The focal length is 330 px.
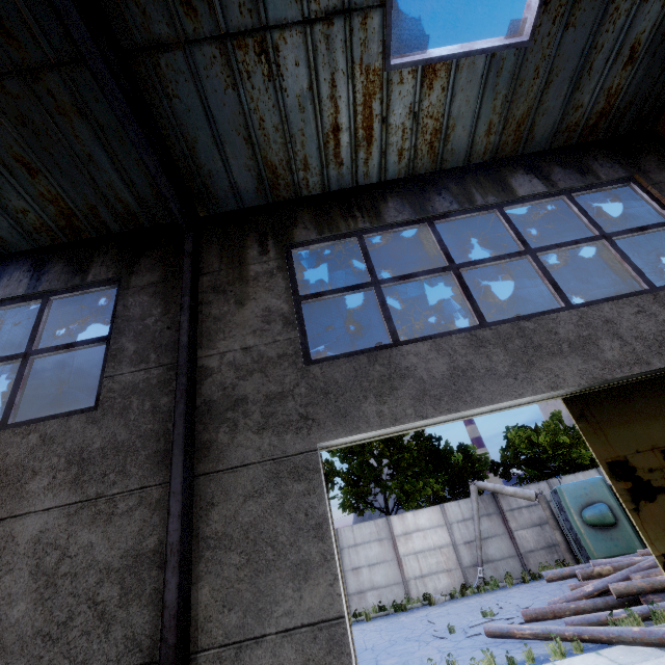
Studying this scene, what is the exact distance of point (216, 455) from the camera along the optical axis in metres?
3.43

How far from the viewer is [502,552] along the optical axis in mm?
16484

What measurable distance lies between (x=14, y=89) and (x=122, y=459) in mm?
4437

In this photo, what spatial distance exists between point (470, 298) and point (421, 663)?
10.4 metres

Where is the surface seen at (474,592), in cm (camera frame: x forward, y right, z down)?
(1504, 642, 1177)

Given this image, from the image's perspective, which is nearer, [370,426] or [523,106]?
[370,426]

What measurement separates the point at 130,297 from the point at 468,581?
19245mm

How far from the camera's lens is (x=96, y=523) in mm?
3188

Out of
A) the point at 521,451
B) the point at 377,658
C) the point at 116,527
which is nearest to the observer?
the point at 116,527

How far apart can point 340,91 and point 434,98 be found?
1389 mm

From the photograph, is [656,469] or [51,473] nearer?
[656,469]

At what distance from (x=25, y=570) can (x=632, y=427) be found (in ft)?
19.9

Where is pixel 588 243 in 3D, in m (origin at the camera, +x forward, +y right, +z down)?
(4.64, 3.58, -1.24)

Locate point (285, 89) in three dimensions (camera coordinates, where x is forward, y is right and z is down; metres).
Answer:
(4.35, -0.62, -3.18)

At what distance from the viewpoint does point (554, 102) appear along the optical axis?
201 inches

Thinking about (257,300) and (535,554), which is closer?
(257,300)

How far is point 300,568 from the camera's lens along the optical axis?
113 inches

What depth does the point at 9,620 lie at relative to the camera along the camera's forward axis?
9.32 feet

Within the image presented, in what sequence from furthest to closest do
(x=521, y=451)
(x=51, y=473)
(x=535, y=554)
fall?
(x=521, y=451), (x=535, y=554), (x=51, y=473)

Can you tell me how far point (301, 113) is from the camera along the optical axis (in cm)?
460

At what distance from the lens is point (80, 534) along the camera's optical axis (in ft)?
10.3

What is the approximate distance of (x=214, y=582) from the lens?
2873mm

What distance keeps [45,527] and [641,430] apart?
604 centimetres
